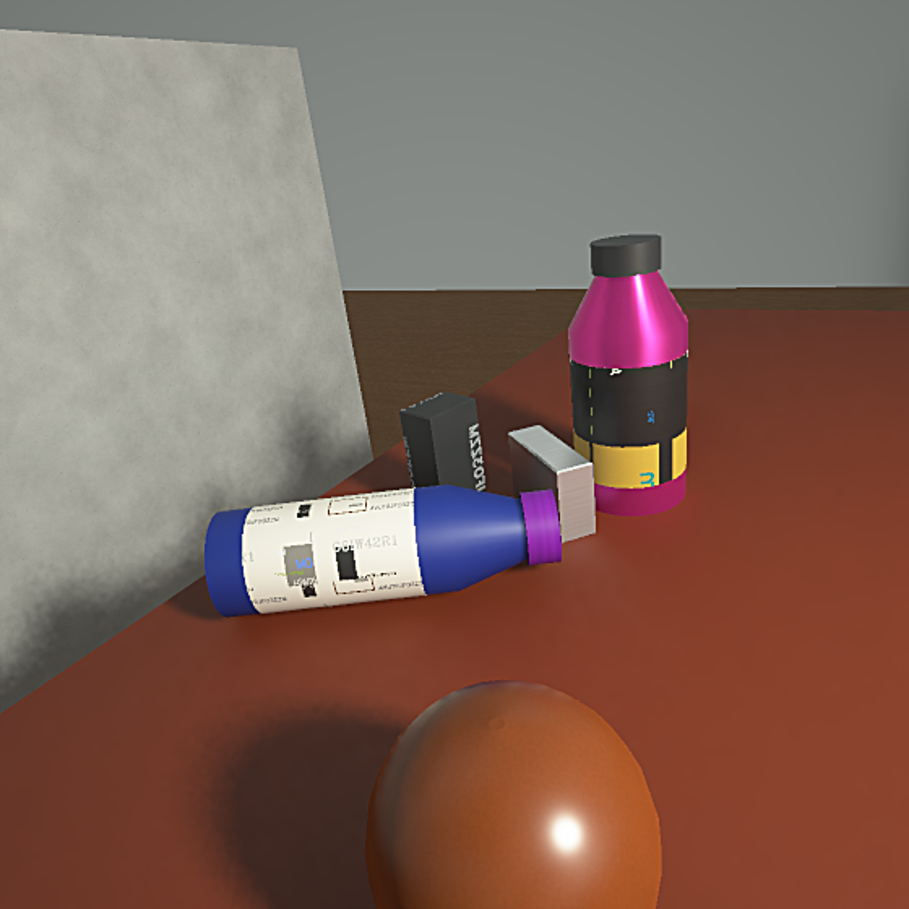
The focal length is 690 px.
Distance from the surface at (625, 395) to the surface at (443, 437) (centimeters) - 9 cm
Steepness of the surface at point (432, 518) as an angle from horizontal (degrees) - 38 degrees
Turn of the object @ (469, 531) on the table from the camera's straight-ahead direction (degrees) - 88 degrees
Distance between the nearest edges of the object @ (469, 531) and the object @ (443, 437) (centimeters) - 3 cm
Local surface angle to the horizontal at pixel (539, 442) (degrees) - 1 degree
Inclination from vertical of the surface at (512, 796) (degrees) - 67 degrees
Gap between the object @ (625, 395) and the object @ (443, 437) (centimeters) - 5 cm
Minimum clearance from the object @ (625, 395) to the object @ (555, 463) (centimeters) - 1 cm
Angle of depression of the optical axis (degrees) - 24 degrees
